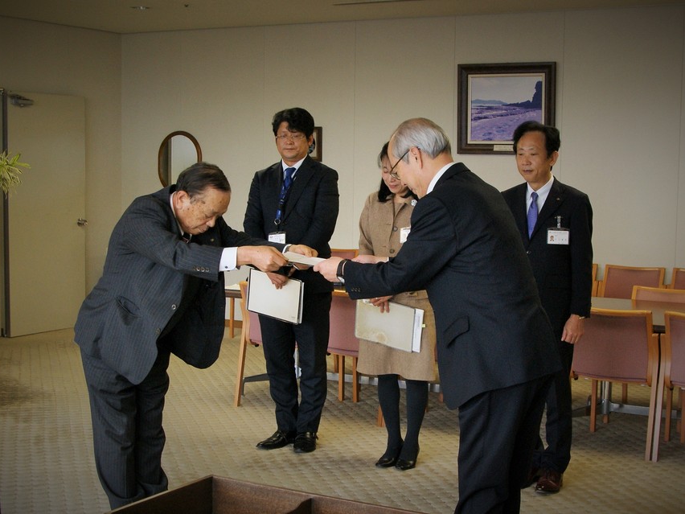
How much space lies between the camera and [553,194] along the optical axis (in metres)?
4.06

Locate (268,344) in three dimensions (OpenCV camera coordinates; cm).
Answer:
(-45, 53, 478)

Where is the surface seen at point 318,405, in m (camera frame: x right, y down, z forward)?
(-0.14, 0.90, 4.80)

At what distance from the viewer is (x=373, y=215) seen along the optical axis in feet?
14.9

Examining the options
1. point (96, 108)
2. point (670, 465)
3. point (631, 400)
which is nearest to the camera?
point (670, 465)

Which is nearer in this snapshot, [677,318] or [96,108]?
[677,318]

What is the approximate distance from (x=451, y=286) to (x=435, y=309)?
124mm

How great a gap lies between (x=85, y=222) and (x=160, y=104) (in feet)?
5.59

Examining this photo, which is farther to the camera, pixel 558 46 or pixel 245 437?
pixel 558 46

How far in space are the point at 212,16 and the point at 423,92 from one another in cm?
244

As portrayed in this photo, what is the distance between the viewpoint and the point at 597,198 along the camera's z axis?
792cm

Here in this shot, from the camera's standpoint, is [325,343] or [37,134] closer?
[325,343]

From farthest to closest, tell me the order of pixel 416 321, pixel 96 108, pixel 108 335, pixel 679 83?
pixel 96 108, pixel 679 83, pixel 416 321, pixel 108 335

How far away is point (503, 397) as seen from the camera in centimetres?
264

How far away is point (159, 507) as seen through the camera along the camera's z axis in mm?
2252

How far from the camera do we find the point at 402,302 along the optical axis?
4.28 metres

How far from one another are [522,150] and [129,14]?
19.4ft

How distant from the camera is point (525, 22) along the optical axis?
8.01 meters

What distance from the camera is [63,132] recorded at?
9045mm

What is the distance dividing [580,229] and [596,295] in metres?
3.63

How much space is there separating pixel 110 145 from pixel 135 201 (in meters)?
7.15

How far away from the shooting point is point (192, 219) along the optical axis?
301cm

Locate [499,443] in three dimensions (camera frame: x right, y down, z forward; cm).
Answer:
(52, 62, 264)
